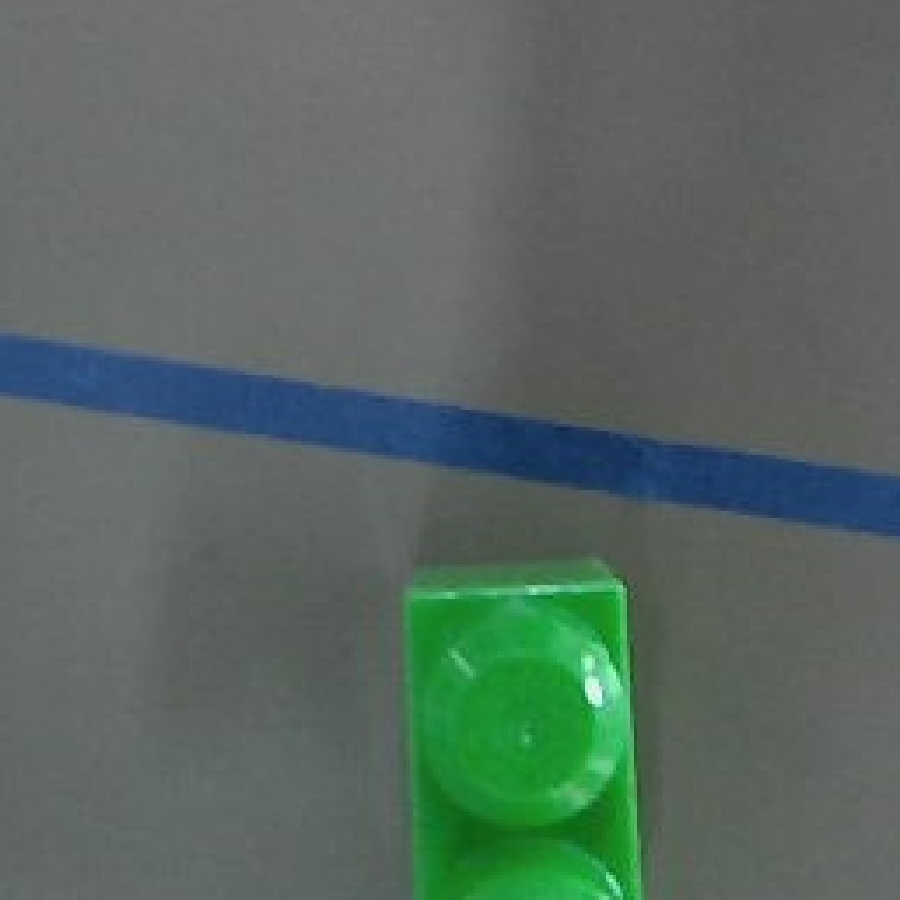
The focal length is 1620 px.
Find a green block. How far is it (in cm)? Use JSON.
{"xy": [520, 660], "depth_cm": 20.9}
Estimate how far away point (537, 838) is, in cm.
22.5
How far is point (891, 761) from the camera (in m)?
0.263
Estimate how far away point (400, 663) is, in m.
0.264
